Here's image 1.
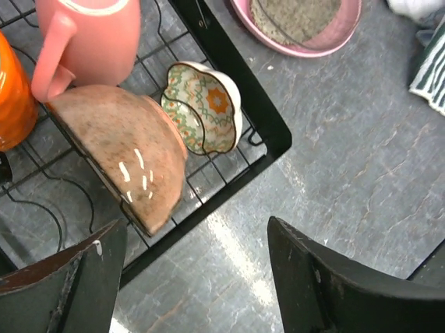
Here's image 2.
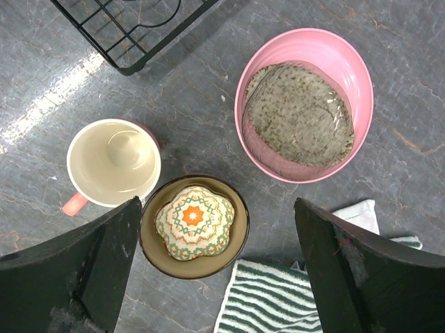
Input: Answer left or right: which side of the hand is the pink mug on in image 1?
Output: Left
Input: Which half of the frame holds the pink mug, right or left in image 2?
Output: Left
